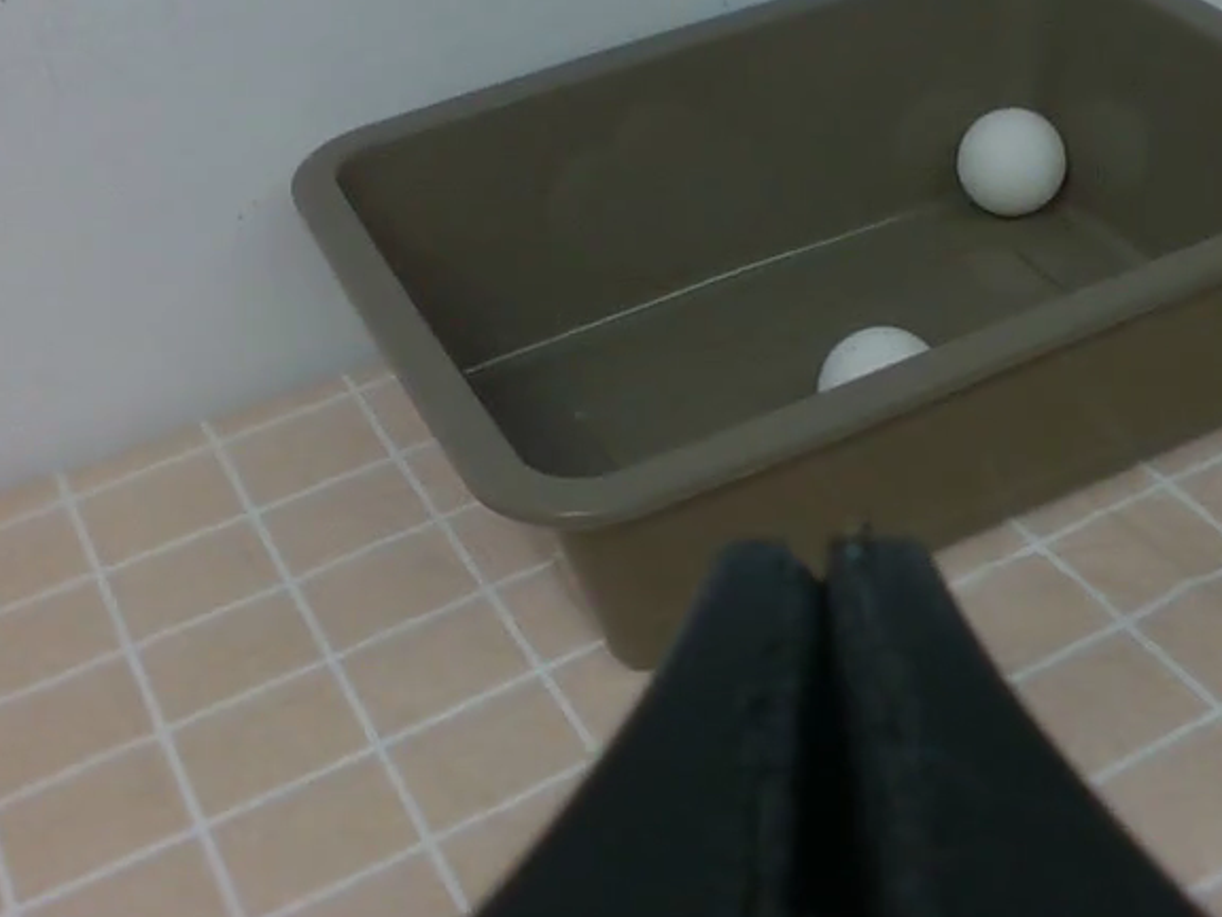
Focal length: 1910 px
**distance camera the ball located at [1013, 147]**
69.4 centimeters

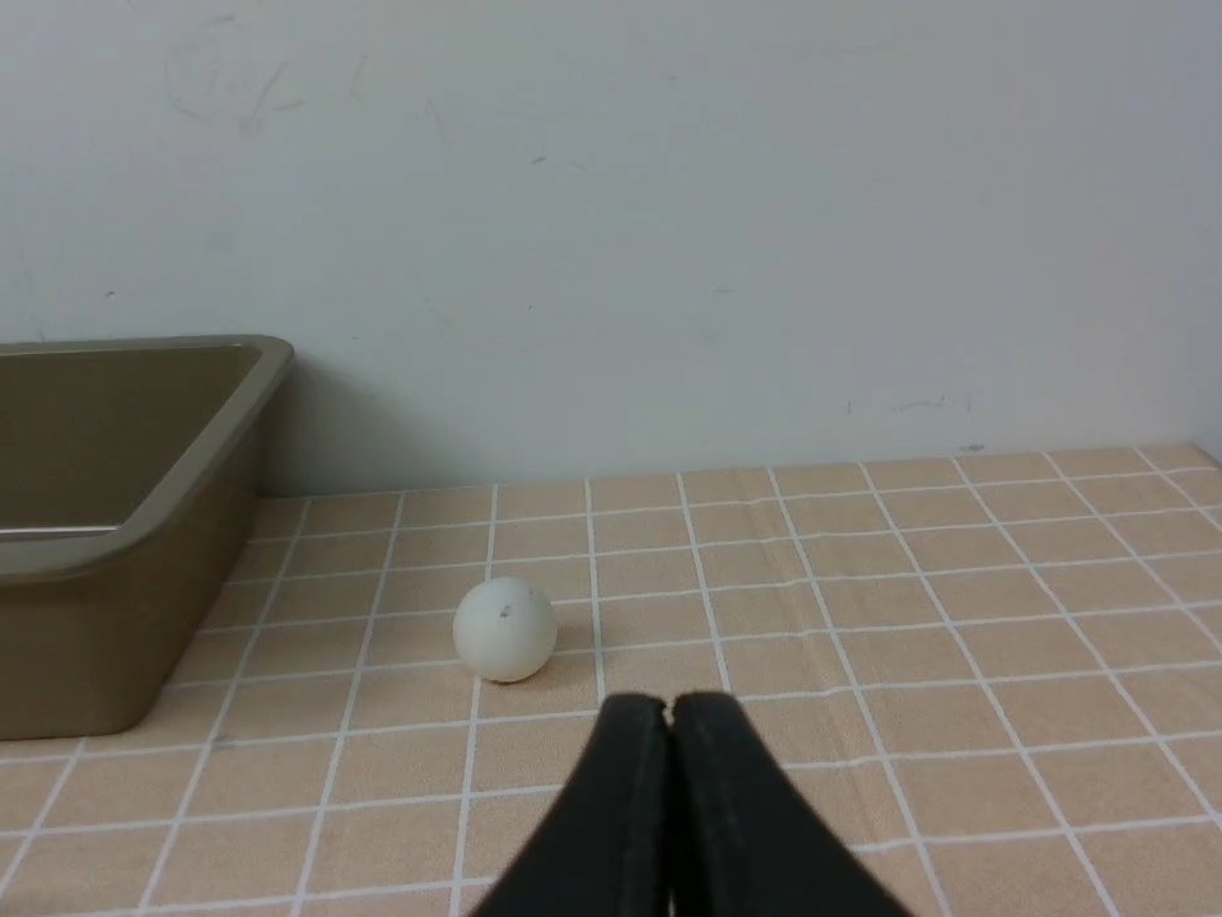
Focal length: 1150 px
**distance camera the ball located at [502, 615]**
42.4 centimeters

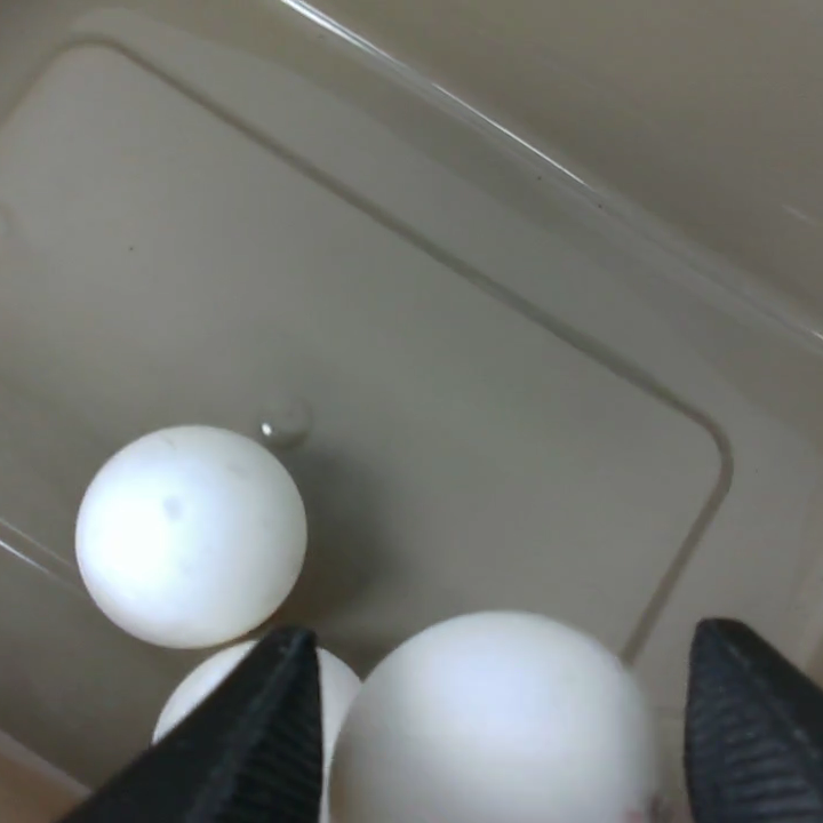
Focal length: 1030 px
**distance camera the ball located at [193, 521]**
17.1 centimeters

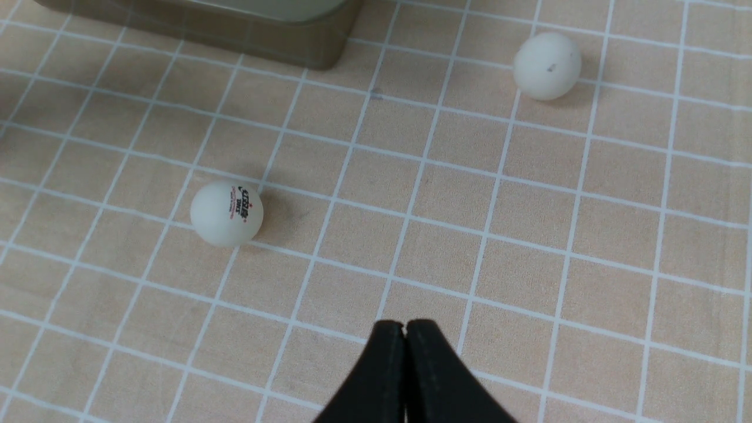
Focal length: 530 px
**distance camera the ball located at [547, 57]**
31.0 centimeters

